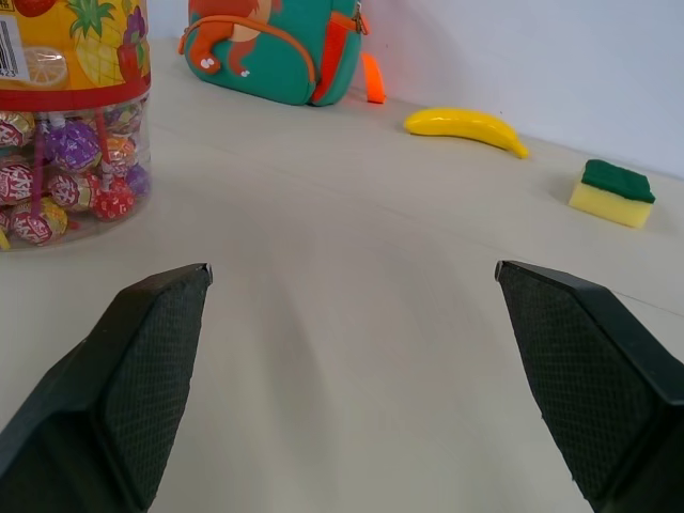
Input: Tell me the distance from the viewpoint to the jar at column 64, row 128. Answer in cm. Format: JSON
Output: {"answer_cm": 20.9}
Input: Tell me the distance from the viewpoint to the spot at pixel column 259, row 468. Answer in cm. Format: JSON
Output: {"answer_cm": 14.8}
Input: Report the depth value at the spot at pixel column 554, row 385. Answer in cm. Format: JSON
Output: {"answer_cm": 7.8}
Input: Does the spot at pixel column 315, row 40 or the spot at pixel column 620, row 230 sit farther from the camera? Format: JSON
Output: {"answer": "spot at pixel column 315, row 40"}
Input: Tell me the distance from the camera to the spot at pixel column 124, row 388. Answer in cm. Format: JSON
Output: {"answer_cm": 6.1}
Input: Can you tell how far the spot at pixel column 638, row 340 is from the camera in cm? Format: JSON
Output: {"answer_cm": 6.4}
Input: How far off is the spot at pixel column 549, row 323 from whoever took this picture in cm? Format: JSON
Output: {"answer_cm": 8.0}
